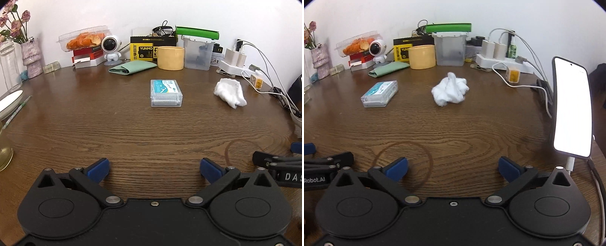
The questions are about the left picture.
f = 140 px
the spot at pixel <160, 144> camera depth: 178 mm
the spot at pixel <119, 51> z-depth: 568 mm
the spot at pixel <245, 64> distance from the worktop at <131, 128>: 677 mm
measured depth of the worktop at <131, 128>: 202 mm
